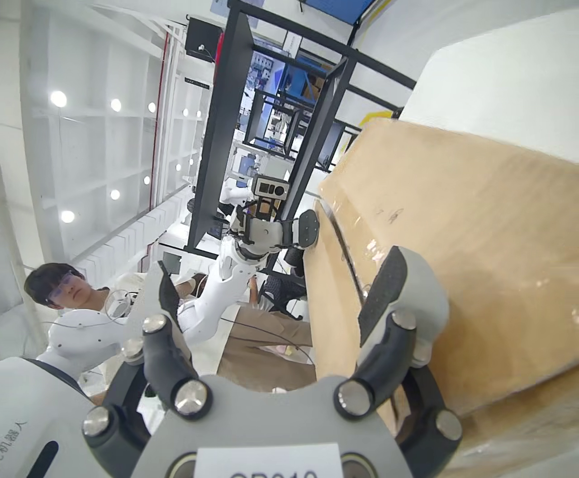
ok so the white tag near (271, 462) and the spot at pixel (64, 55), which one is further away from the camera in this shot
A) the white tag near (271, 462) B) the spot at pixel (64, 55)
B
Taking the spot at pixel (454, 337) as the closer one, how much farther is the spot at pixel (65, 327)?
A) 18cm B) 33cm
B
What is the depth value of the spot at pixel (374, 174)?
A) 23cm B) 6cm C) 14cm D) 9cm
A
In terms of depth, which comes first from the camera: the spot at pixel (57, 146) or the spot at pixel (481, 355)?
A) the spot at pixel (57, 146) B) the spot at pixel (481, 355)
B
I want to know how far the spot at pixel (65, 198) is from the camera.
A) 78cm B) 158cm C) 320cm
C
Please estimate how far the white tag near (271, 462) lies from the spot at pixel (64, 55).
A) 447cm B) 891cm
A
